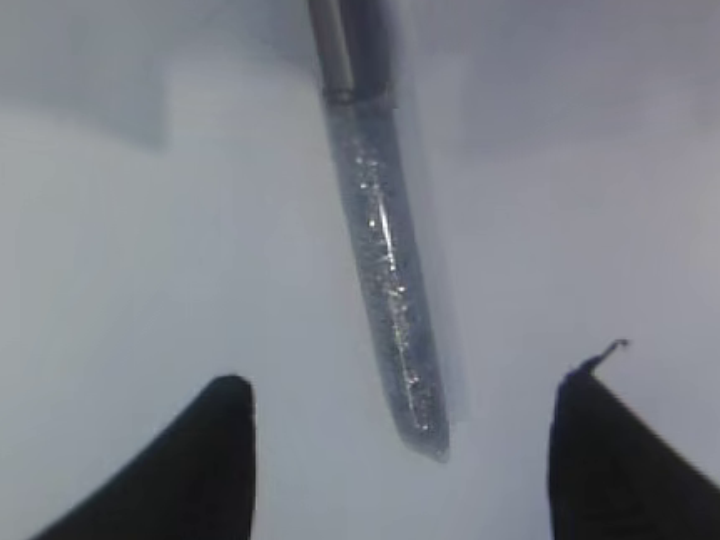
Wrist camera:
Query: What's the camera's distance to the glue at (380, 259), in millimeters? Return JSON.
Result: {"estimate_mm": 188}
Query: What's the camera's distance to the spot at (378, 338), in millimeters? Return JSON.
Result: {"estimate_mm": 202}
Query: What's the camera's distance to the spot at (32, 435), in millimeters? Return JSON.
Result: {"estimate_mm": 202}
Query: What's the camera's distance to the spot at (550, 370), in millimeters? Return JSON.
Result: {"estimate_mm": 221}
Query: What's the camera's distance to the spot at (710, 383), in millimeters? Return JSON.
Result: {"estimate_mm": 232}
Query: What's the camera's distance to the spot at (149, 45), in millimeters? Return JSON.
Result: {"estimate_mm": 170}
